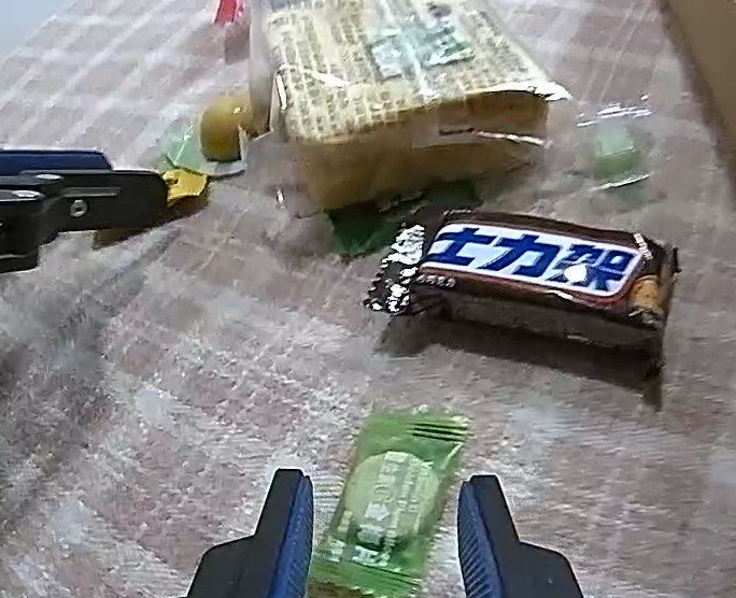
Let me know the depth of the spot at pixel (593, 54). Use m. 0.234 m
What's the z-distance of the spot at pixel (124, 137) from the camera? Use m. 0.269 m
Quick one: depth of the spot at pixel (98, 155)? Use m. 0.225 m
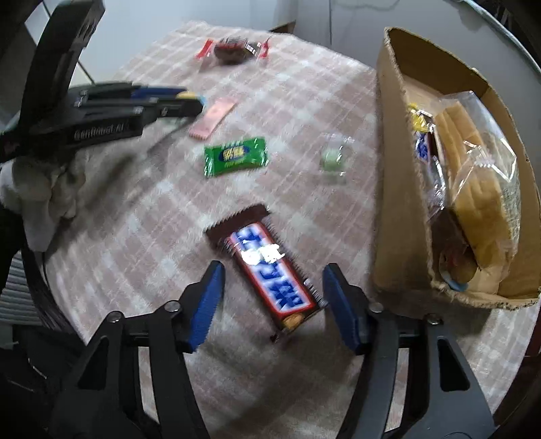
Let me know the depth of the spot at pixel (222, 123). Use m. 0.159 m
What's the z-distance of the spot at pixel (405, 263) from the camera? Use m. 0.074 m
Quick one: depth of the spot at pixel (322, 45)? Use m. 0.506 m
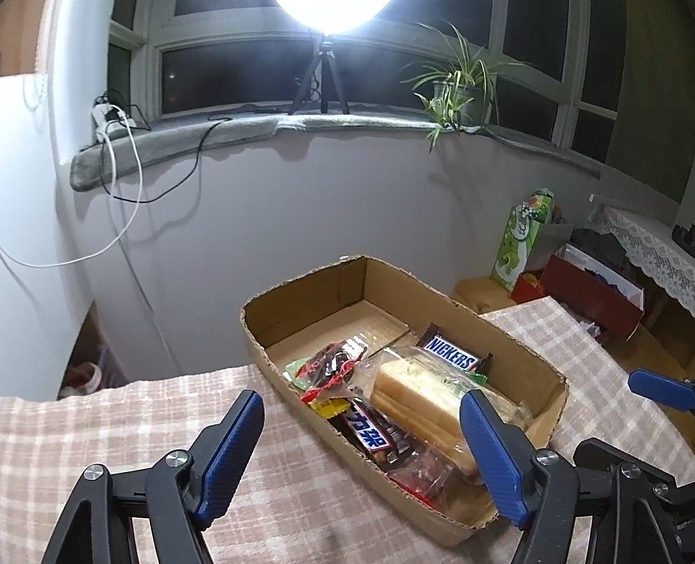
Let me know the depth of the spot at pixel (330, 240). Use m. 0.682 m
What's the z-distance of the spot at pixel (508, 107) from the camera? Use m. 1.405 m
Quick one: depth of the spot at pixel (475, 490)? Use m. 0.184 m
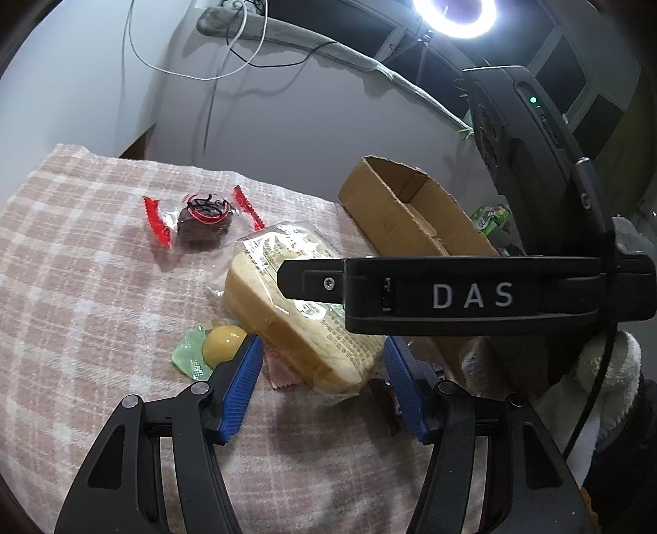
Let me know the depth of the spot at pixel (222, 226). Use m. 0.165 m
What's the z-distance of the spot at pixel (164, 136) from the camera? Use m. 0.482 m
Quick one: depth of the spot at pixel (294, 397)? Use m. 0.134 m
